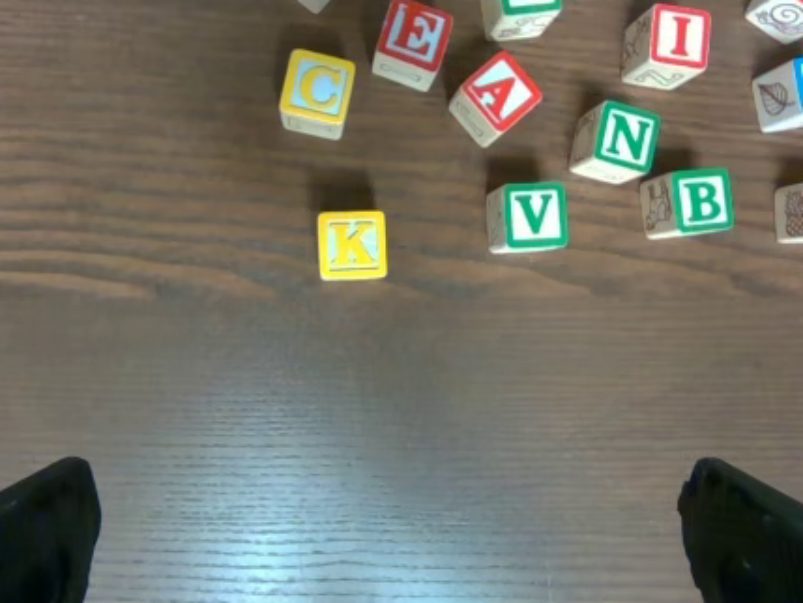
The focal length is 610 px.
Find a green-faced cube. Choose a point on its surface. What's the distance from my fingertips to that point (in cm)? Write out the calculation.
Where the fingertips would meet: at (378, 494), depth: about 9.5 cm
Green-faced cube: at (618, 130), depth: about 28.9 cm
Forward = object depth - fingertip depth = 28.9 - 9.5 = 19.4 cm
Right of the fingertips: about 11.3 cm
Down from the fingertips: about -10.5 cm
Straight-line distance = sqrt(forward^2 + right^2 + down^2) = sqrt(19.4^2 + 11.3^2 + (-10.5)^2) = 24.8 cm
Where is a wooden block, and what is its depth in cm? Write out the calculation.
Pixel: (669, 34)
Edge pixels: (623, 41), (709, 52)
Size in pixels = sqrt((709 - 623)^2 + (52 - 41)^2) = 87 px
Real size: about 4.1 cm
Distance = focal length * real size / size in pixels = 610 * 4.1 / 87 = 28.7 cm
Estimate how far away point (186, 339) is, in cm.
29.5
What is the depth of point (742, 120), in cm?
32.9
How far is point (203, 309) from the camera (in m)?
0.296
